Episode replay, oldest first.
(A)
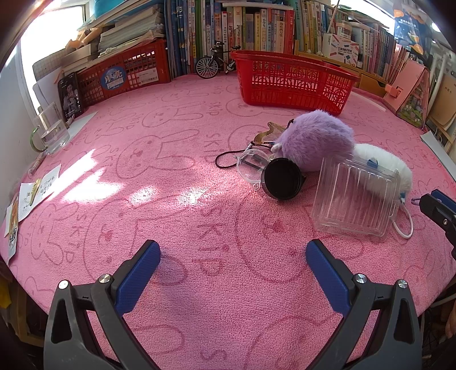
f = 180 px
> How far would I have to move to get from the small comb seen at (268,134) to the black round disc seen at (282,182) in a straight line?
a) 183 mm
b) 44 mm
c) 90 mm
c
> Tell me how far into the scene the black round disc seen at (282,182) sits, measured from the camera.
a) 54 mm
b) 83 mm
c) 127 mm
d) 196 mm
c
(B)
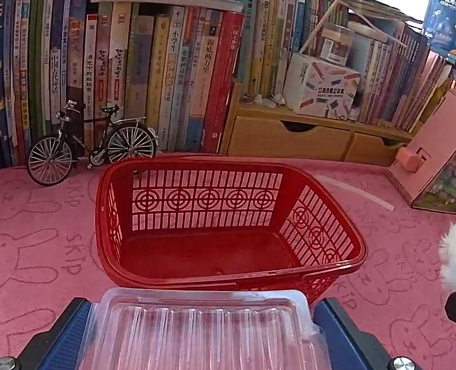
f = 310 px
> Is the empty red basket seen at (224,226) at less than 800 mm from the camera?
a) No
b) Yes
b
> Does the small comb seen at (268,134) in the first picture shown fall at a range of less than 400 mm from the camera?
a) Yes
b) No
a
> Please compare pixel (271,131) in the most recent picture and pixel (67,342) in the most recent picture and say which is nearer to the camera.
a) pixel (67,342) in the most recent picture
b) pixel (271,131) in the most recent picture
a
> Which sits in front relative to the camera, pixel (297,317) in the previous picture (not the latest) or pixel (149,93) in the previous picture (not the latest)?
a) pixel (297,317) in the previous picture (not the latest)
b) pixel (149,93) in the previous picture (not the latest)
a
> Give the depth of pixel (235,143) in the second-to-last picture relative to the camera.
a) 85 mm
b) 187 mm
b
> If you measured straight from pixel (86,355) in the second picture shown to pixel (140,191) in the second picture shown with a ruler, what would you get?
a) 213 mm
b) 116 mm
a
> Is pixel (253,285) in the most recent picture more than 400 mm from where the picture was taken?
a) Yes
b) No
b
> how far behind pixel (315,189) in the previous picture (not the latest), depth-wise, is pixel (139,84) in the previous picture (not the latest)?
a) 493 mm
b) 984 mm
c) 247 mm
c
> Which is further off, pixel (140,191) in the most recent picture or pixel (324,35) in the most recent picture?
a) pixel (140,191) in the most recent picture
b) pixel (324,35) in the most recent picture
b
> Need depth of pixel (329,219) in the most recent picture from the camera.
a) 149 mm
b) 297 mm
b
